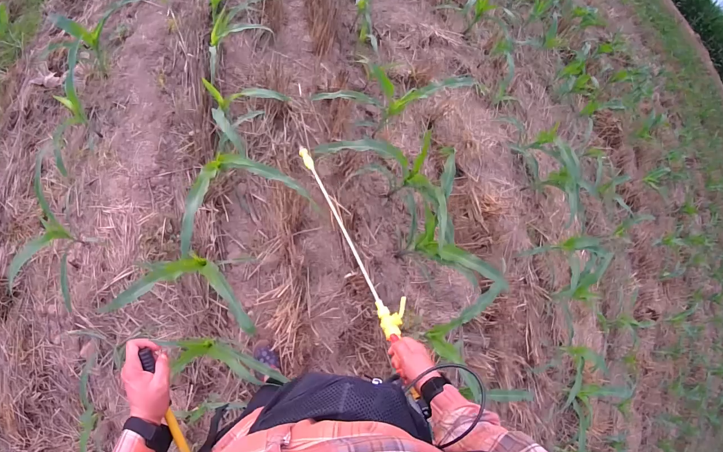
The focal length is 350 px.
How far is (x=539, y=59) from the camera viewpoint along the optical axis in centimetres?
216.7

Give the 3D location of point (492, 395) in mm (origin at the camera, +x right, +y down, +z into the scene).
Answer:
(438, 520, 952)

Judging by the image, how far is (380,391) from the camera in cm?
37.2

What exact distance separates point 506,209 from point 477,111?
61.1cm

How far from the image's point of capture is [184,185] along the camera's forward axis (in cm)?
116.0

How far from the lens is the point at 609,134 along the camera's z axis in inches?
77.19

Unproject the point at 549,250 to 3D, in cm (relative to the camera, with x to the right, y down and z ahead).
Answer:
(92.2, 10.2, 150.7)

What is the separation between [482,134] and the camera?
1.597 m

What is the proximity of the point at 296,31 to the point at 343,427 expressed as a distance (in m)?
1.757

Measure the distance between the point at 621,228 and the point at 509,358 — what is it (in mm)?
1234

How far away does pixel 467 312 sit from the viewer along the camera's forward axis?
1060mm

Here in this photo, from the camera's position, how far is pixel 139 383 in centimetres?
33.5

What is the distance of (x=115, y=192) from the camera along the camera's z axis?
1012 millimetres

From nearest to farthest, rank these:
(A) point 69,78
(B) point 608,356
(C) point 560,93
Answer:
(A) point 69,78
(B) point 608,356
(C) point 560,93

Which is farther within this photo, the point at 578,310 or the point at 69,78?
the point at 578,310

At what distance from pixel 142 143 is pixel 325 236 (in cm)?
80.4

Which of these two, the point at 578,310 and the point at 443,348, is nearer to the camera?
the point at 443,348

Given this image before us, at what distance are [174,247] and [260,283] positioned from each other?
339 millimetres

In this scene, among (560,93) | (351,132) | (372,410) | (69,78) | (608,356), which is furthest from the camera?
(560,93)

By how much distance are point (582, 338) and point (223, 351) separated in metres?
1.804

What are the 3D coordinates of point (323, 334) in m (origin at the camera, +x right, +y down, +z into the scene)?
(-0.132, 0.387, 1.196)

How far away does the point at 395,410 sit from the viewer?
0.359m

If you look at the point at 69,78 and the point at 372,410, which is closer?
the point at 372,410
